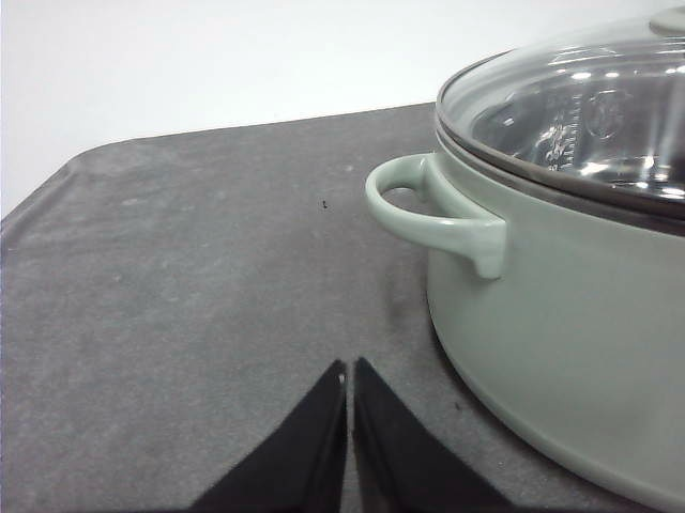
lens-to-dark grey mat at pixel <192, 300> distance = 369 millimeters
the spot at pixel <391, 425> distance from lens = 92 millimeters
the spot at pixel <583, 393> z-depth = 176 millimeters
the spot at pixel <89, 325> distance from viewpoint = 357 millimeters
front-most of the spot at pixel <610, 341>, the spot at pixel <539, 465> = The spot at pixel <610, 341>
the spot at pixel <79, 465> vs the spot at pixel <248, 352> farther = The spot at pixel <248, 352>
